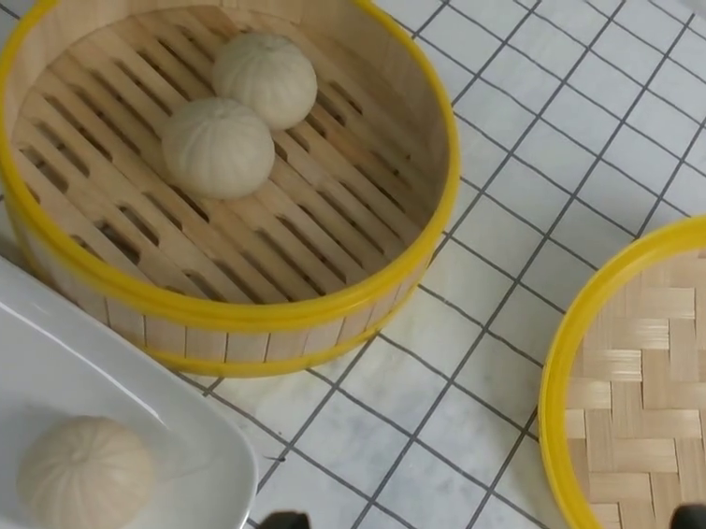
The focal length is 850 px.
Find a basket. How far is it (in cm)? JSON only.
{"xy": [246, 283], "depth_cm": 41.6}
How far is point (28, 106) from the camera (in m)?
0.424
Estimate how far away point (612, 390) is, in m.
0.440
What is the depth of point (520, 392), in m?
0.459
